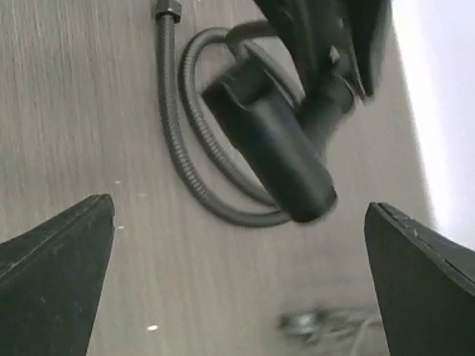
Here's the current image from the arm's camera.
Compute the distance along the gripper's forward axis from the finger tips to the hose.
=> Something like 232 mm.
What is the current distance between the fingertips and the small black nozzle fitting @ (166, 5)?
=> I estimate 317 mm.
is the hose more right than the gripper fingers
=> No
